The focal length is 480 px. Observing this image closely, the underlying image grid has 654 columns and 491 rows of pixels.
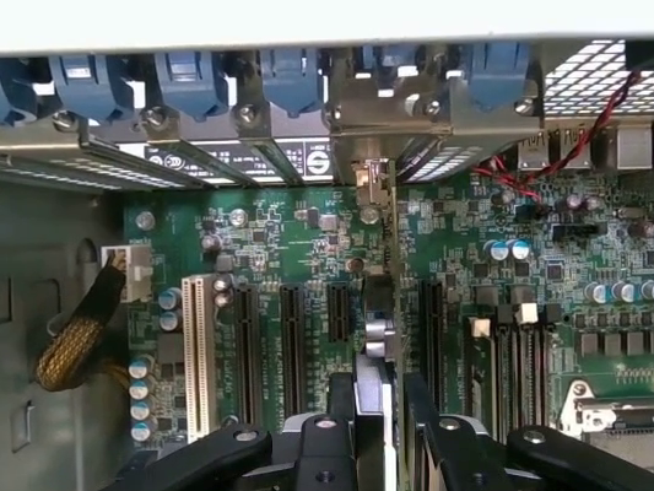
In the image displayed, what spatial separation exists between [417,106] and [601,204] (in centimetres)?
14.9

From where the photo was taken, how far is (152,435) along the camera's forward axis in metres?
0.217

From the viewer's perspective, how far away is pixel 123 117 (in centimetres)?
10.3

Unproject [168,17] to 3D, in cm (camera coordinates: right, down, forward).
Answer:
(-2.1, -3.0, 6.4)

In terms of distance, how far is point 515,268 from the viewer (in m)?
0.214

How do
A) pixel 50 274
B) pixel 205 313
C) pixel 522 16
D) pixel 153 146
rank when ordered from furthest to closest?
pixel 205 313 → pixel 50 274 → pixel 153 146 → pixel 522 16

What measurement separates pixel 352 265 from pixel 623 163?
0.384ft

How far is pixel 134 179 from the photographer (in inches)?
6.79

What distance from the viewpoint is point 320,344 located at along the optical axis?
21.7 cm

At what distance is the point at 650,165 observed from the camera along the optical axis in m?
0.185

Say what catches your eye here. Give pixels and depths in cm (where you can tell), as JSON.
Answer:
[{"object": "gpu", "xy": [373, 414]}, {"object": "motherboard", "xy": [538, 259], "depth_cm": 21.4}]

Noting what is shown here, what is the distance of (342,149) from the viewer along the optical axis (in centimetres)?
12.7

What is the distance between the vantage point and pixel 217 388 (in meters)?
0.218

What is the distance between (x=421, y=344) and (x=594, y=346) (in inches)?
3.03

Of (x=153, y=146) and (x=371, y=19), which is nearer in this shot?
(x=371, y=19)

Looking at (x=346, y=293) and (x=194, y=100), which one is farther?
(x=346, y=293)

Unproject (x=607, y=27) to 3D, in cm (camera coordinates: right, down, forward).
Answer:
(3.8, -3.0, 6.4)

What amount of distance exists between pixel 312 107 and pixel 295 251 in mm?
120
